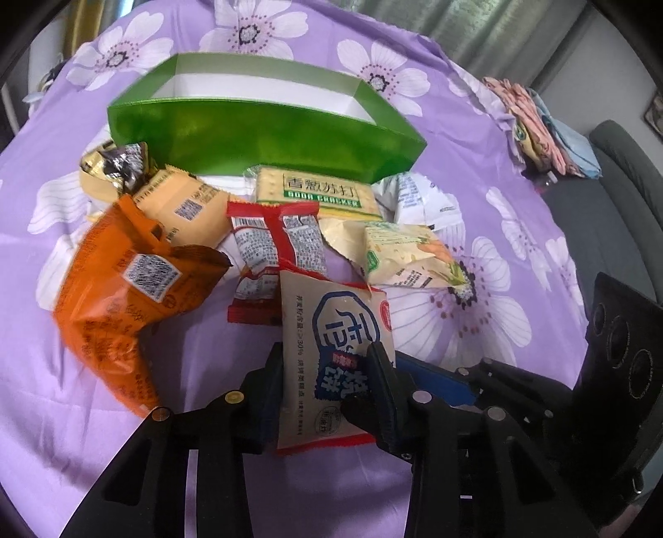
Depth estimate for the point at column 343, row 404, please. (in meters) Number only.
0.104
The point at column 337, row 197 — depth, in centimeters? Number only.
19.2
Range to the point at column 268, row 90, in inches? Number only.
10.7
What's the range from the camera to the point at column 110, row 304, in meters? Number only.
0.060
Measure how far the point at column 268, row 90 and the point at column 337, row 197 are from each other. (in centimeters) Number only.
23.4
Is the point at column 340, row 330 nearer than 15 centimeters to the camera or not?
Yes.
